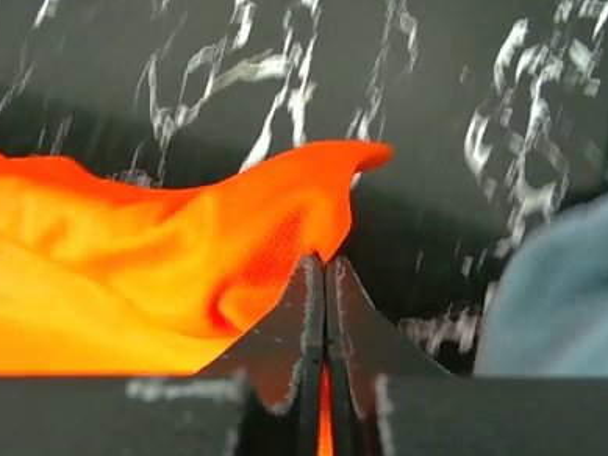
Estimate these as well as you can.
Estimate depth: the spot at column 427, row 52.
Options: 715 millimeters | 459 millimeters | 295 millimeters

295 millimeters

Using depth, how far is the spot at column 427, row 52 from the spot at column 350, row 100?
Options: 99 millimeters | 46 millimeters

46 millimeters

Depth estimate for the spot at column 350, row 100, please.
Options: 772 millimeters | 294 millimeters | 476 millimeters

294 millimeters

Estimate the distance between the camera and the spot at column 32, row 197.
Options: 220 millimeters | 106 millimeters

220 millimeters

